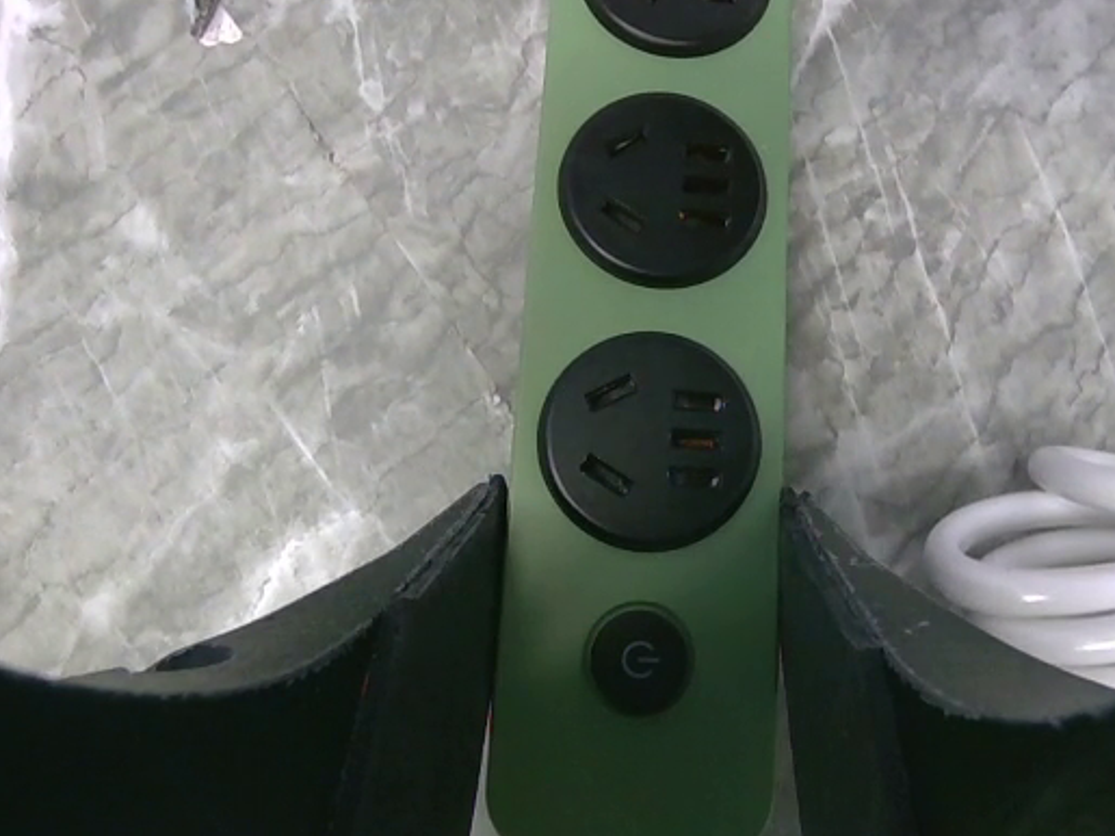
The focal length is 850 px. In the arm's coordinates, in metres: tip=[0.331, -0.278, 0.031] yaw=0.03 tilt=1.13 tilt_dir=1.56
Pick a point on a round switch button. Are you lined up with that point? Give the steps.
Round switch button: pixel (637, 650)
Going straight down, the gripper lands at: (647, 509)
Gap right in the picture: about -0.002 m
Gap up in the picture: about -0.024 m
Picture right, in the arm's axes = (cos(yaw), sin(yaw)) = (cos(0.03), sin(0.03)) = (1.000, 0.030)
Picture up, in the arm's axes = (-sin(yaw), cos(yaw)) = (-0.030, 1.000)
Move = gap right * picture right + gap up * picture up = -0.002 * (1.000, 0.030) + (-0.024) * (-0.030, 1.000) = (-0.001, -0.024) m
New position = tip + move = (0.331, -0.278) + (-0.001, -0.024) = (0.330, -0.302) m
Length of the move = sqrt((-0.001)^2 + (-0.024)^2) = 0.024 m
Lined up (within 0.02 m)? 0.024 >= 0.02, so no
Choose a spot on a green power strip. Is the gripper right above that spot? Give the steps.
Green power strip: pixel (628, 769)
Going straight down, the gripper lands at: (647, 509)
Gap right in the picture: about -0.002 m
Gap up in the picture: about -0.041 m
Picture right, in the arm's axes = (cos(yaw), sin(yaw)) = (cos(0.03), sin(0.03)) = (1.000, 0.030)
Picture up, in the arm's axes = (-sin(yaw), cos(yaw)) = (-0.030, 1.000)
Move = gap right * picture right + gap up * picture up = -0.002 * (1.000, 0.030) + (-0.041) * (-0.030, 1.000) = (-0.001, -0.041) m
New position = tip + move = (0.331, -0.278) + (-0.001, -0.041) = (0.330, -0.319) m
Length of the move = sqrt((-0.001)^2 + (-0.041)^2) = 0.041 m
Lined up (within 0.02 m)? 0.041 >= 0.02, so no
